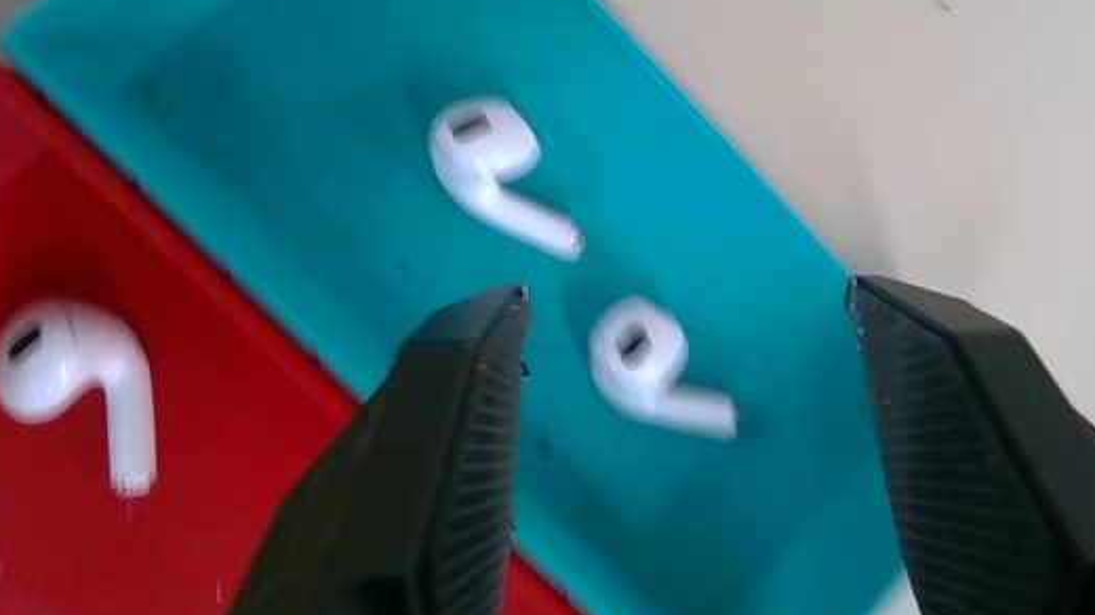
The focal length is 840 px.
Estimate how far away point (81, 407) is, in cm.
18.4
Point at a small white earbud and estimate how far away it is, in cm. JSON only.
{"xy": [639, 342], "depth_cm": 21.1}
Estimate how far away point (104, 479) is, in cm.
18.3
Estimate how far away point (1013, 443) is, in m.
0.065
